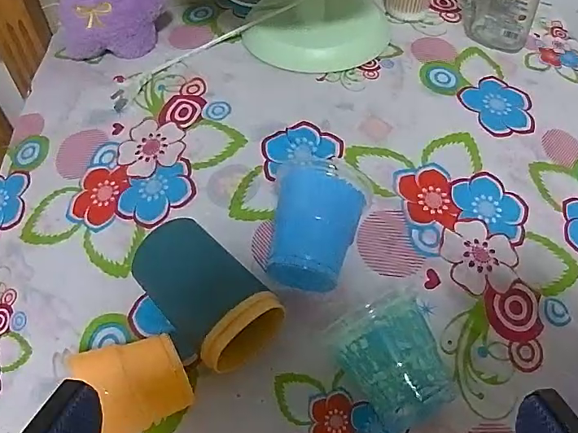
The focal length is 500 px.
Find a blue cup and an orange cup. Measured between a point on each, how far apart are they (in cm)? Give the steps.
Blue cup: at (316, 219), depth ≈ 35.0 cm
Orange cup: at (139, 380), depth ≈ 29.4 cm
Offset in the image plane ≈ 15.2 cm
Depth offset = 35.0 - 29.4 = 5.6 cm
Distance = √(offset in the image plane² + depth offset²) = √(15.2² + 5.6²) = 16.2 cm
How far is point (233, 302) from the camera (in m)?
0.320
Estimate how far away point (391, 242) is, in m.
0.406
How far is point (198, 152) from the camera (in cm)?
46.3
